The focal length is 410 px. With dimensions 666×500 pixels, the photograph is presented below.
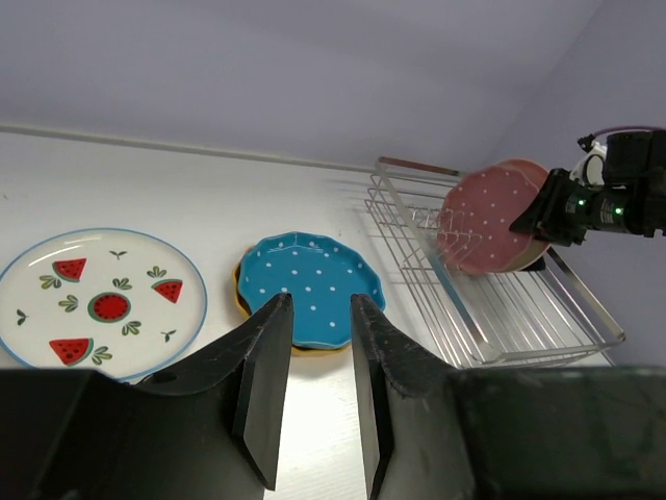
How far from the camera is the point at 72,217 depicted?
20.13 inches

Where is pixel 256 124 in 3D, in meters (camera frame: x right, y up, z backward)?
(-0.147, 0.243, -0.752)

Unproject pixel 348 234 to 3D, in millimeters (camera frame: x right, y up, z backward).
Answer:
(21, 37, -714)

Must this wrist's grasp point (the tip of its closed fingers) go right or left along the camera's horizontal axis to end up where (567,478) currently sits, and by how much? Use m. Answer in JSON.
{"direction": "right", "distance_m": 0.023}

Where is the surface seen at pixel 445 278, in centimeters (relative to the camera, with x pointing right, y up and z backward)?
(15.9, -3.3, -58.9)

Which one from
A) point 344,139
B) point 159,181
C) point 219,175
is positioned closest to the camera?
point 159,181

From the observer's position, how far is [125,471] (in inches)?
1.56

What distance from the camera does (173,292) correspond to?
485 millimetres

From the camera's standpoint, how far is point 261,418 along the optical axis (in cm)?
8.9

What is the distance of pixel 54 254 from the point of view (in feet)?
1.493

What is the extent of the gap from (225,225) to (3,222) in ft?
0.860

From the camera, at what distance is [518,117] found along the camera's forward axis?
0.969m

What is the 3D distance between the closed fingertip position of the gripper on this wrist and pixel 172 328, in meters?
0.357

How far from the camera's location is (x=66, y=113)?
2.036ft

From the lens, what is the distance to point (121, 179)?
59.2cm

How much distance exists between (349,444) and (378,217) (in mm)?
448

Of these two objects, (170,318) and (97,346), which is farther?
(170,318)

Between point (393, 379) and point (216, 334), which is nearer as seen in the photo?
point (393, 379)

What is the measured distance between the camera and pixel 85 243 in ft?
1.581

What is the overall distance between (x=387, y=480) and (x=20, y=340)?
0.440 m

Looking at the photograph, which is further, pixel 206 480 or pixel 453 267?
pixel 453 267

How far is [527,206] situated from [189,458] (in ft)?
2.282

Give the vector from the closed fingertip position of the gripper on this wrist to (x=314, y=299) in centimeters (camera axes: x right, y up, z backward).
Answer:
(-2.2, -4.1, -38.8)

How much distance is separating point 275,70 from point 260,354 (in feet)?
2.271

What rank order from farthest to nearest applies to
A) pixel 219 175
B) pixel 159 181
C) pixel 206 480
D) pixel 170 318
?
pixel 219 175
pixel 159 181
pixel 170 318
pixel 206 480

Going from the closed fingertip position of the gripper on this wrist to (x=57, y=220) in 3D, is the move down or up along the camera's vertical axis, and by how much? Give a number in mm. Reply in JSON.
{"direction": "up", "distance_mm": 60}

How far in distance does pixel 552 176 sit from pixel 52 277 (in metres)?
0.651
